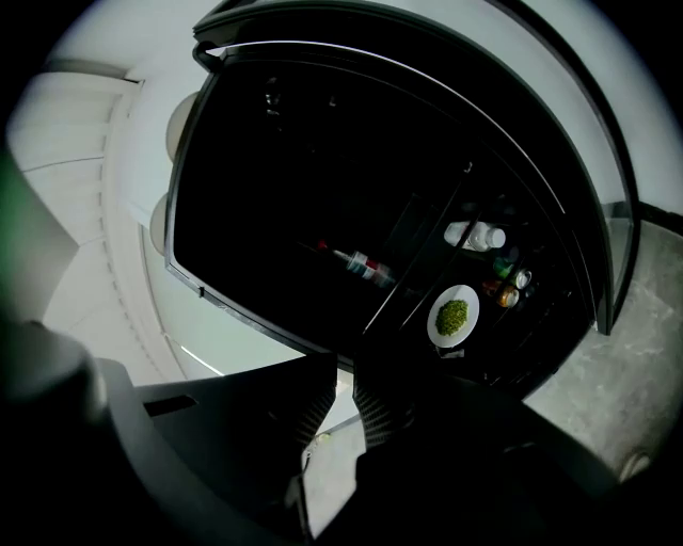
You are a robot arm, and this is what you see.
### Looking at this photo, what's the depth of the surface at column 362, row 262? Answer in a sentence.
It's roughly 42.9 centimetres from the lens.

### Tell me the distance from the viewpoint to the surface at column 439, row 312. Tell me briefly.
Roughly 36.5 centimetres.

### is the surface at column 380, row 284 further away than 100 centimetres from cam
no

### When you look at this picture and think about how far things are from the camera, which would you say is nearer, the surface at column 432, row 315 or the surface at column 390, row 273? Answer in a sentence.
The surface at column 432, row 315 is the nearer one.

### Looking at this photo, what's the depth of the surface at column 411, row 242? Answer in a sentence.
That's 43.5 centimetres.

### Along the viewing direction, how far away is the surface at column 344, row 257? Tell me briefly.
Somewhere near 44.3 centimetres.

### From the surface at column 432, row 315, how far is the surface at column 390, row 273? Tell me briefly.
Close to 16.0 centimetres.

